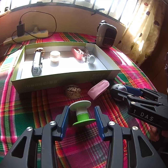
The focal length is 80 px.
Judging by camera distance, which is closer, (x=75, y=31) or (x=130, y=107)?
(x=130, y=107)

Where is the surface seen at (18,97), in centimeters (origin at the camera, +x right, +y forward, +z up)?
(-12.2, 10.8, -2.4)

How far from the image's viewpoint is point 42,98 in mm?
124

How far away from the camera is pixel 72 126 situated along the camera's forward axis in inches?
4.27

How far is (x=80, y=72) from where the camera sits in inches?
5.54

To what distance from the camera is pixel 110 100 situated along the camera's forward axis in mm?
162

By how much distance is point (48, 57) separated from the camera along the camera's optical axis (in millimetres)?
203

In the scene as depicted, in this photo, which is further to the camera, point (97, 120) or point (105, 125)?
point (97, 120)

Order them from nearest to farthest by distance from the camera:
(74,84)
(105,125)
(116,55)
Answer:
1. (105,125)
2. (74,84)
3. (116,55)

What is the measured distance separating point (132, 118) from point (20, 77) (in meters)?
0.266

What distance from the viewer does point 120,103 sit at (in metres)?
0.164

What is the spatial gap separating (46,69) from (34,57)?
4.1cm

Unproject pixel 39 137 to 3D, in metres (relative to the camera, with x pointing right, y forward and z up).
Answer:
(-0.045, 0.058, -0.054)

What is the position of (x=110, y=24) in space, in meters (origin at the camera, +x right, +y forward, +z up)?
(0.225, 0.501, 0.497)

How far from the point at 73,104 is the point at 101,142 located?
3.08 inches

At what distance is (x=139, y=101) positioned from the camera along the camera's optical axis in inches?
4.07

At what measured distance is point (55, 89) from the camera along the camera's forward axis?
0.475ft

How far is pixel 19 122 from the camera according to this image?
0.273ft

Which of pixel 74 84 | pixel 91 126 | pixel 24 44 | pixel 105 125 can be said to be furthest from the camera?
pixel 24 44

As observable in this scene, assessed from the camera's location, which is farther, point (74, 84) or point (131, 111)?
point (74, 84)

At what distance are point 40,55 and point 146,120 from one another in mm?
239

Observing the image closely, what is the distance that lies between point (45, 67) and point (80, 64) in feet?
0.315

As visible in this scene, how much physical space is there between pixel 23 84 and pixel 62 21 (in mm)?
490
